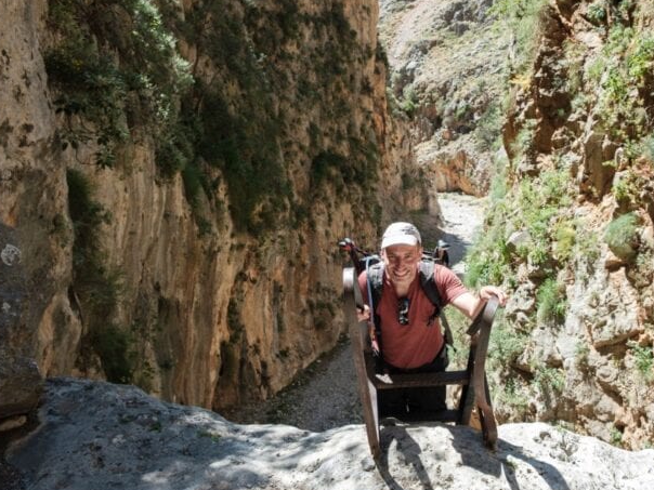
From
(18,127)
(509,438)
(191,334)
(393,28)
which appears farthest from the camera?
(393,28)

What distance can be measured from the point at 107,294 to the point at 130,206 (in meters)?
1.71

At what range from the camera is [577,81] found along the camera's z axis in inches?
383

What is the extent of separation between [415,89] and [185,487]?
53.8 meters

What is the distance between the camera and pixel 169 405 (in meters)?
5.42

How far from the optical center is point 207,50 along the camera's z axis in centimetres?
1622

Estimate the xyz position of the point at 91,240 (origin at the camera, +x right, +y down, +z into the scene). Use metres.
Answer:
(-3.20, -0.06, 8.29)

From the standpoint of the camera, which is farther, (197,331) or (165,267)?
(197,331)

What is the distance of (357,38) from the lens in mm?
30176

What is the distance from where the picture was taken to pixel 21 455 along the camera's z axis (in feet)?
14.2

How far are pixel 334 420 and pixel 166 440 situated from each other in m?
13.9

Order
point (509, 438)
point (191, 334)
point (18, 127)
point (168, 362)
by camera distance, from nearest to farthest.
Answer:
point (509, 438) < point (18, 127) < point (168, 362) < point (191, 334)

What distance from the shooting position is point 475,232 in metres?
13.7

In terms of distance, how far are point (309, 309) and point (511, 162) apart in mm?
13076

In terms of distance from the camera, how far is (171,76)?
11.8 meters

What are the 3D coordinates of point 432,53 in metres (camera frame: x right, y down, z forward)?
(10.04, -18.21, 57.07)

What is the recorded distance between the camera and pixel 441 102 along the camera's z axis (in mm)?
51870

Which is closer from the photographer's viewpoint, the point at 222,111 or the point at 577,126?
the point at 577,126

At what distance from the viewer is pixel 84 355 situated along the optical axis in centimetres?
806

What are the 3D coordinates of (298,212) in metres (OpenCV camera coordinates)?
(-1.07, -1.22, 22.65)

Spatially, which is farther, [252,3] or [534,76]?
[252,3]

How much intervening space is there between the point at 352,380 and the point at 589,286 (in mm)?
13486

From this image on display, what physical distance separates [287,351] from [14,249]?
1698 centimetres
